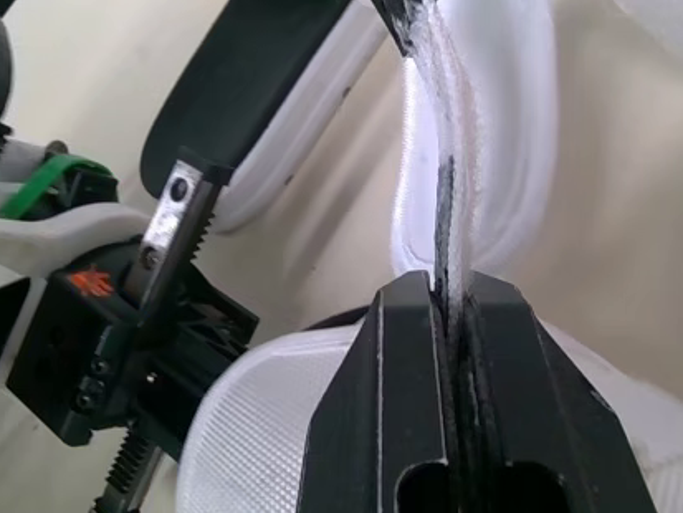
1. Compare the depth of the surface at (362, 212) and the surface at (513, 143); which is closer to the camera? Tell me briefly.
I'd say the surface at (513, 143).
2. is the surface at (176, 310) nearer to camera compared to the surface at (326, 343)
Write 1 for yes and 0 for no.
0
3. Is the distance from the camera to the surface at (243, 207) greater than the distance to the surface at (25, 361)? Write 1 for yes and 0 for no.
1
4. Can you tell how far the surface at (184, 364) is from the camera? Tell me briefly.
It's roughly 0.184m from the lens.
